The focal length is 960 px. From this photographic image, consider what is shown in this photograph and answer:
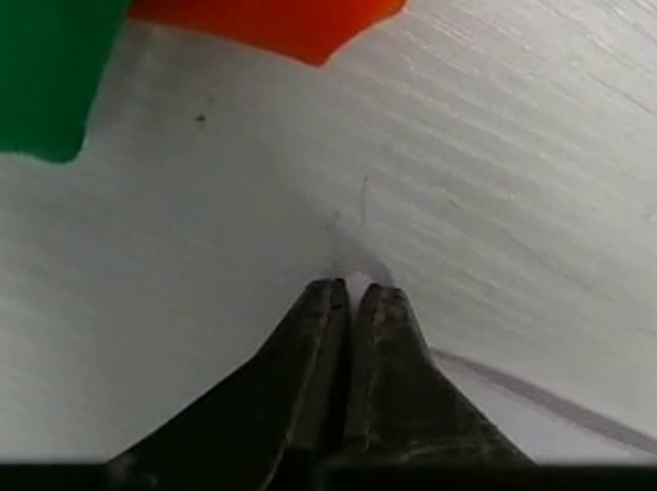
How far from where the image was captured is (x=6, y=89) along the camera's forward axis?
0.116 m

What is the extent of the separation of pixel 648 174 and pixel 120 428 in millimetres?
95

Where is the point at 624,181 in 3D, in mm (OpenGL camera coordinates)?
(45, 10, -143)

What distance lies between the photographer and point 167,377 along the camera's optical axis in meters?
0.160

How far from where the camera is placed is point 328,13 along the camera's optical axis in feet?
0.388

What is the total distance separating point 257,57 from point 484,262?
47 mm

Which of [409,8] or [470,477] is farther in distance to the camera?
[409,8]

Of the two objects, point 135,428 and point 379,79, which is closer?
point 379,79

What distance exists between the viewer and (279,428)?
0.090 meters

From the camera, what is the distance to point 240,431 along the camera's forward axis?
8.9 cm

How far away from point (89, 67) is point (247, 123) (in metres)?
0.030

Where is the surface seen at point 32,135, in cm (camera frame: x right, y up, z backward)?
(-3.7, 1.4, -12.2)

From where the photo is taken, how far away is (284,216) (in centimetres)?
14.7

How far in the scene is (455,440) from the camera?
85 millimetres

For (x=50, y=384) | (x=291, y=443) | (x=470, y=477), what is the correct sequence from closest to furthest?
1. (x=470, y=477)
2. (x=291, y=443)
3. (x=50, y=384)

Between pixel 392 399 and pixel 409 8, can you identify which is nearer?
pixel 392 399

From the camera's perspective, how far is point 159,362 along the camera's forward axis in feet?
0.519

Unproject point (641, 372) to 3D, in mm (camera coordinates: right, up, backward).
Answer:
(53, -21, -159)

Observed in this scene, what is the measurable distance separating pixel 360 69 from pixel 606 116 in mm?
37

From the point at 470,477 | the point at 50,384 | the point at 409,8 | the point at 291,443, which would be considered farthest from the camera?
the point at 50,384

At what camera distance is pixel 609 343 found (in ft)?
0.513

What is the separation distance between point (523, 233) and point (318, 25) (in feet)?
0.162

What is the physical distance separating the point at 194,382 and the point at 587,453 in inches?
2.71
